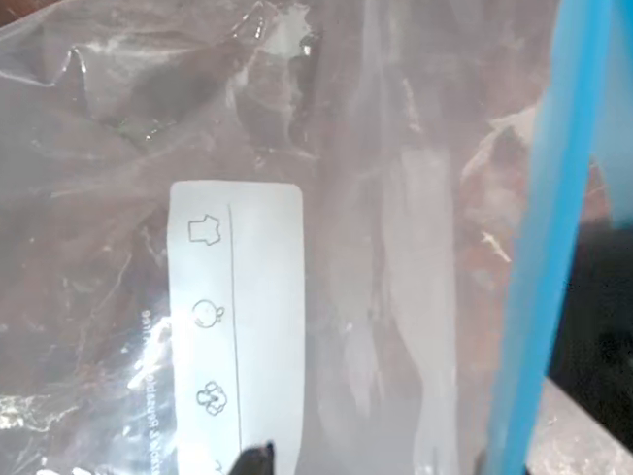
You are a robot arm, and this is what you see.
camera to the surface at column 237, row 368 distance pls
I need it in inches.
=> 9.6 inches
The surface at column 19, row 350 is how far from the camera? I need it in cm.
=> 25.4 centimeters
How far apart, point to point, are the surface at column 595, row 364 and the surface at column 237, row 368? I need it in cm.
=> 16.9 centimeters
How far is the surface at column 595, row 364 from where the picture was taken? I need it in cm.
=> 8.9 centimeters
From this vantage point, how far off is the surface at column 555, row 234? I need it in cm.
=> 7.9 centimeters
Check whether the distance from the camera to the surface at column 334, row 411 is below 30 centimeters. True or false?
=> True
